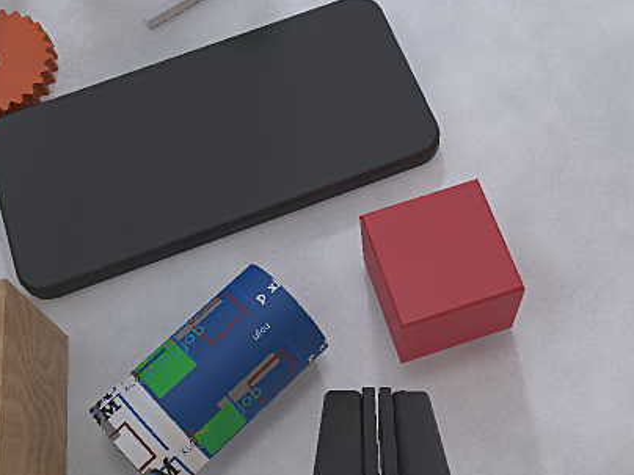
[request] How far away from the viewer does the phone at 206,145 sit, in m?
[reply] ~0.310 m
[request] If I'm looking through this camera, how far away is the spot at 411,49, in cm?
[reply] ~32.8 cm
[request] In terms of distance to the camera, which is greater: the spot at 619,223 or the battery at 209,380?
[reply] the spot at 619,223
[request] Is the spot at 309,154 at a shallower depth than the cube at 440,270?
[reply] nope
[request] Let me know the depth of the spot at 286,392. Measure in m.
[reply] ~0.284 m
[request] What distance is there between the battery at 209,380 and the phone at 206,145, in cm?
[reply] ~8.9 cm
